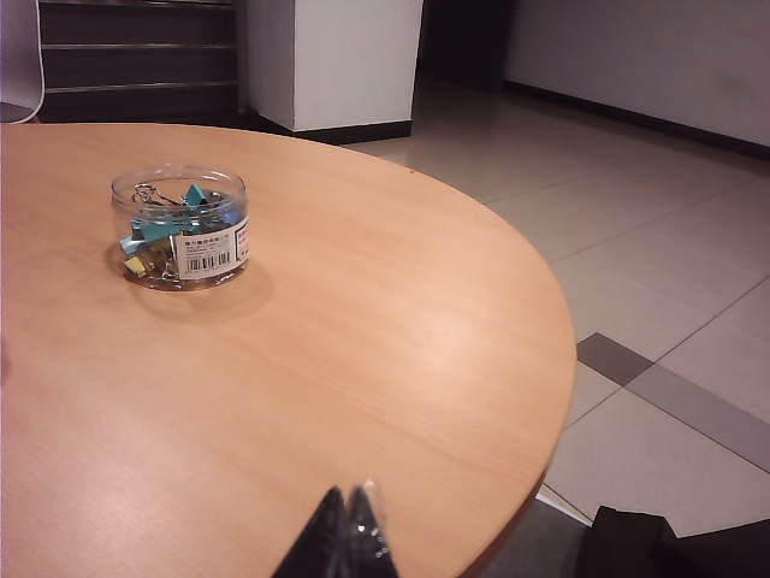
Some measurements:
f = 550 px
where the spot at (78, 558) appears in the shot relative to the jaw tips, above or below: Below
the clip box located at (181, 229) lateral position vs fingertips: Left: 0.15 m
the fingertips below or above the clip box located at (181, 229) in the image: Below
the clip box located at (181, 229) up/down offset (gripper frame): Down: 0.09 m
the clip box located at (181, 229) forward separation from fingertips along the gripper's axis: 0.30 m
